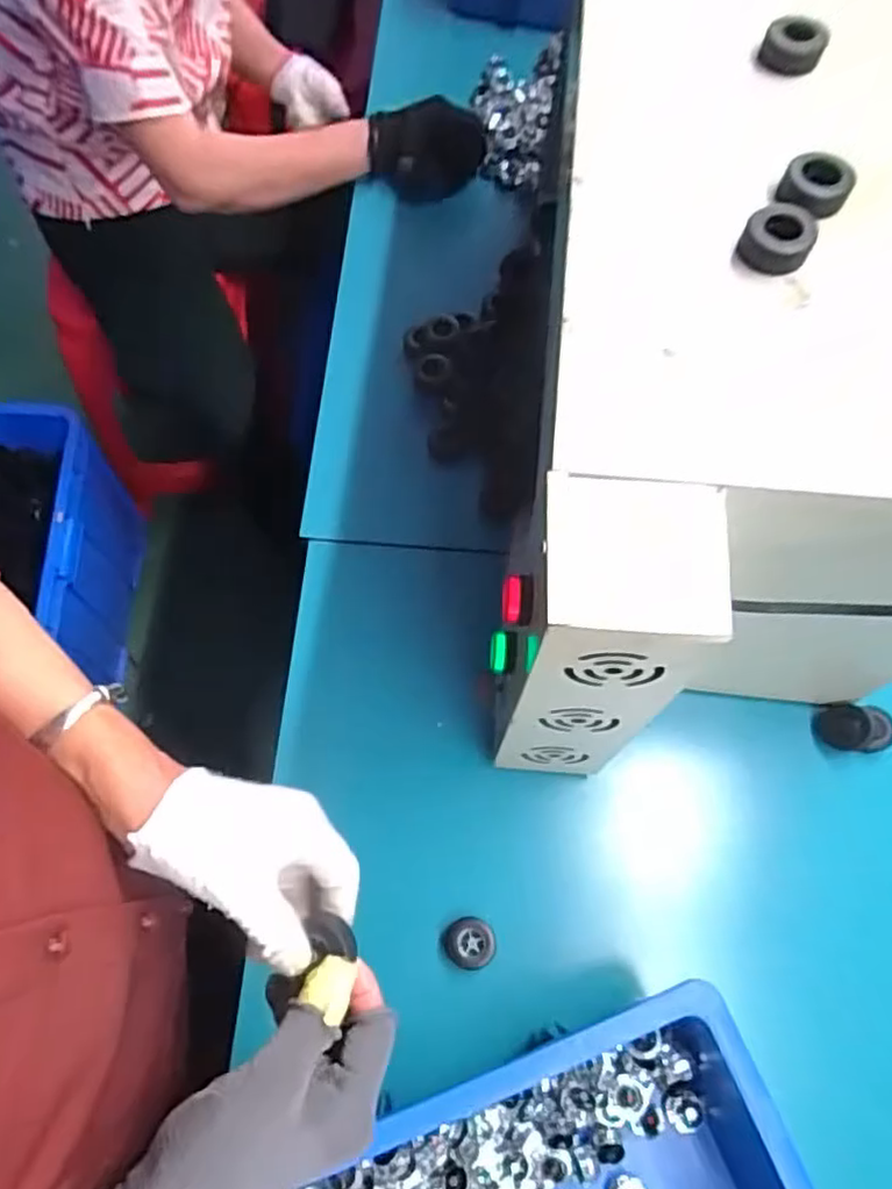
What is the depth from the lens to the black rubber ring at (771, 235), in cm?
39.9
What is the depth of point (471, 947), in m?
0.543
